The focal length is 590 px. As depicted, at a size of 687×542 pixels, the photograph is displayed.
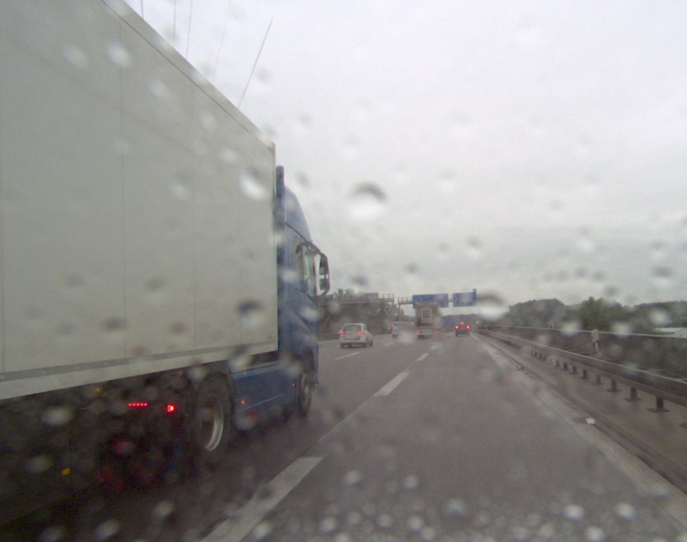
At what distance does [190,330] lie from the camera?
5956 millimetres

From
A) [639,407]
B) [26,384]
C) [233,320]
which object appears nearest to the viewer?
[26,384]

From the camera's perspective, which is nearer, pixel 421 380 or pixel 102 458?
pixel 102 458

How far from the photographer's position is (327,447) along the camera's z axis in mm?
7479

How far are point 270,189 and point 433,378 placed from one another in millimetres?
9289

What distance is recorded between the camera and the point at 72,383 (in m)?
4.20

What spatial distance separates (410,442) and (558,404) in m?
3.84

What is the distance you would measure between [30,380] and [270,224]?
539 cm

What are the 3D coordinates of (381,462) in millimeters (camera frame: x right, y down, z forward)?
(444, 2120, 6493)

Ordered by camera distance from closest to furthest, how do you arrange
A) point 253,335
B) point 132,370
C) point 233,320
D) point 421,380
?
point 132,370 → point 233,320 → point 253,335 → point 421,380

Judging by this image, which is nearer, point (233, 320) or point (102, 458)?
point (102, 458)

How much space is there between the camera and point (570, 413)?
898 cm

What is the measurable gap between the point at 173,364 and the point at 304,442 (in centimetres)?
294

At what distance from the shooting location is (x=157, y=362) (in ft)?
17.3

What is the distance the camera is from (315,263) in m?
10.1

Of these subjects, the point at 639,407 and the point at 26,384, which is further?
the point at 639,407

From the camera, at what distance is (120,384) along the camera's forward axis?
4.84 m

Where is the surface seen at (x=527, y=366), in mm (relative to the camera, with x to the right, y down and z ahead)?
(6007, 3016, 18241)

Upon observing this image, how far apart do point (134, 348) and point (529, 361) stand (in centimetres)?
1683

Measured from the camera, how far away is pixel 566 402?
1077 cm

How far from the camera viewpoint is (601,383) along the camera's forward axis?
38.1ft

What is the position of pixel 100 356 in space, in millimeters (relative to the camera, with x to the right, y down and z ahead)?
(-1645, 608, 4463)

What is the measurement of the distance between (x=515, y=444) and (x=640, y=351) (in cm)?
627
